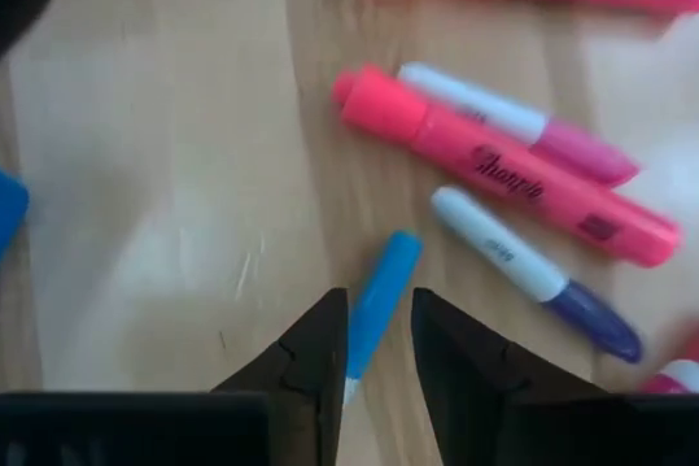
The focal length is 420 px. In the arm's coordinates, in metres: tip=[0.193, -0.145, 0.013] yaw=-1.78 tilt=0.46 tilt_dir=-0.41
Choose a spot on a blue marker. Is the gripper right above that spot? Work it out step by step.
Blue marker: pixel (380, 306)
Spot straight below the gripper: (370, 305)
Offset right in the picture: about 0.004 m
Offset up in the picture: about 0.000 m
Picture right, in the arm's axes = (cos(yaw), sin(yaw)) = (cos(-1.78), sin(-1.78)) = (-0.208, -0.978)
Picture up, in the arm's axes = (-sin(yaw), cos(yaw)) = (0.978, -0.208)
Move = offset right * picture right + offset up * picture up = 0.004 * (-0.208, -0.978) + 0.000 * (0.978, -0.208) = (-0.001, -0.004) m
New position = tip + move = (0.193, -0.145) + (-0.001, -0.004) = (0.192, -0.149) m
Distance to move = sqrt((-0.001)^2 + (-0.004)^2) = 0.004 m
Lined up (within 0.02 m)? 0.004 < 0.02, so yes
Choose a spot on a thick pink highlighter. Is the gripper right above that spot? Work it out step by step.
Thick pink highlighter: pixel (503, 169)
Spot straight below the gripper: (370, 305)
Offset right in the picture: about 0.042 m
Offset up in the picture: about 0.042 m
Picture right, in the arm's axes = (cos(yaw), sin(yaw)) = (cos(-1.78), sin(-1.78)) = (-0.208, -0.978)
Picture up, in the arm's axes = (-sin(yaw), cos(yaw)) = (0.978, -0.208)
Move = offset right * picture right + offset up * picture up = 0.042 * (-0.208, -0.978) + 0.042 * (0.978, -0.208) = (0.032, -0.050) m
New position = tip + move = (0.193, -0.145) + (0.032, -0.050) = (0.225, -0.195) m
Distance to move = sqrt(0.032^2 + (-0.050)^2) = 0.059 m
Lined up (within 0.02 m)? 0.059 >= 0.02, so no
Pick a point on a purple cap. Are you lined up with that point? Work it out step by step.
Purple cap: pixel (595, 321)
Spot straight below the gripper: (370, 305)
Offset right in the picture: about 0.075 m
Offset up in the picture: about -0.006 m
Picture right, in the arm's axes = (cos(yaw), sin(yaw)) = (cos(-1.78), sin(-1.78)) = (-0.208, -0.978)
Picture up, in the arm's axes = (-sin(yaw), cos(yaw)) = (0.978, -0.208)
Move = offset right * picture right + offset up * picture up = 0.075 * (-0.208, -0.978) + (-0.006) * (0.978, -0.208) = (-0.021, -0.072) m
New position = tip + move = (0.193, -0.145) + (-0.021, -0.072) = (0.172, -0.217) m
Distance to move = sqrt((-0.021)^2 + (-0.072)^2) = 0.075 m
Lined up (within 0.02 m)? 0.075 >= 0.02, so no
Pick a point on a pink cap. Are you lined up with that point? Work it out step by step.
Pink cap: pixel (589, 153)
Spot straight below the gripper: (370, 305)
Offset right in the picture: about 0.073 m
Offset up in the picture: about 0.049 m
Picture right, in the arm's axes = (cos(yaw), sin(yaw)) = (cos(-1.78), sin(-1.78)) = (-0.208, -0.978)
Picture up, in the arm's axes = (-sin(yaw), cos(yaw)) = (0.978, -0.208)
Move = offset right * picture right + offset up * picture up = 0.073 * (-0.208, -0.978) + 0.049 * (0.978, -0.208) = (0.033, -0.082) m
New position = tip + move = (0.193, -0.145) + (0.033, -0.082) = (0.226, -0.227) m
Distance to move = sqrt(0.033^2 + (-0.082)^2) = 0.088 m
Lined up (within 0.02 m)? 0.088 >= 0.02, so no
